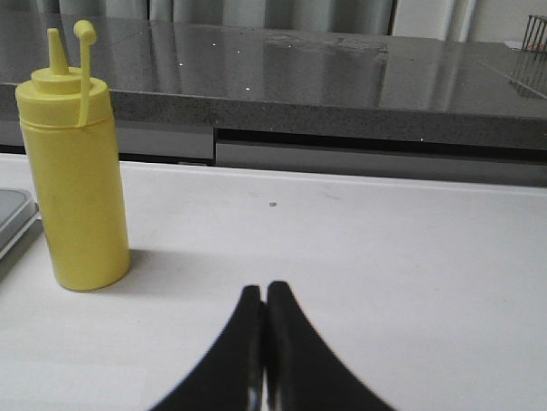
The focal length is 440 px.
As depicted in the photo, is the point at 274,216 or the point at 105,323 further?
the point at 274,216

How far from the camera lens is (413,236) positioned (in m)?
0.472

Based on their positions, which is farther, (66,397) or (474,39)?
(474,39)

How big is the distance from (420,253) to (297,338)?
0.390 meters

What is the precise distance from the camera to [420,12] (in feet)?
3.448

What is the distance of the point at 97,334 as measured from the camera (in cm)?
33.0

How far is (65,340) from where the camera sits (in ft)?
1.059

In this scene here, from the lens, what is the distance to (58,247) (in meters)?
0.345

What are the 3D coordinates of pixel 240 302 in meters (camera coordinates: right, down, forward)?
(-0.008, 0.022, 0.101)

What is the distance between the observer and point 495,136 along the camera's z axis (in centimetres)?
55.3

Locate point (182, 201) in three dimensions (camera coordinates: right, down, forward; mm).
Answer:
(-105, -5, 508)

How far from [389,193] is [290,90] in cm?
18.7

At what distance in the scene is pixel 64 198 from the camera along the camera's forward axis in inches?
12.67

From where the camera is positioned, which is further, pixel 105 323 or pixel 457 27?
pixel 457 27

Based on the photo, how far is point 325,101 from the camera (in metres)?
0.556

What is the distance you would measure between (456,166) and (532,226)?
12.5 cm

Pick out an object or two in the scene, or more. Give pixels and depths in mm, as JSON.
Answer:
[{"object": "bottle", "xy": [73, 179], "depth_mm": 315}]

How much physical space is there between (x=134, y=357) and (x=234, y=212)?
0.213 m
